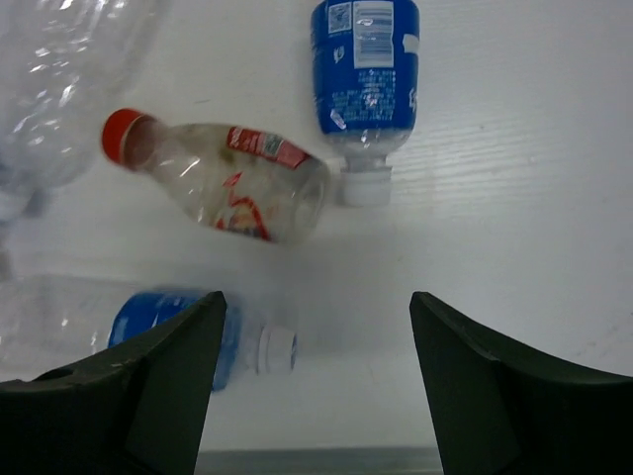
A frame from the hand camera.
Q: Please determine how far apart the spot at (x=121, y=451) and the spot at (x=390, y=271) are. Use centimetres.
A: 22.4 cm
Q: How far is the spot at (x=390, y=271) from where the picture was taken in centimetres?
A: 27.9 cm
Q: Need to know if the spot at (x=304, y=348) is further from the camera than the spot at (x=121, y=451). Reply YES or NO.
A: YES
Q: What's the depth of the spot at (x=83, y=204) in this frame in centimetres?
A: 29.6 cm
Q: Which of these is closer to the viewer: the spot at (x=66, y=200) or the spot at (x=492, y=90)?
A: The spot at (x=492, y=90)
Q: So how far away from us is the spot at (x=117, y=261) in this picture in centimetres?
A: 30.0 cm
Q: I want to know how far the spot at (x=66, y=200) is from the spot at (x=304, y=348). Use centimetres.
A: 21.5 cm
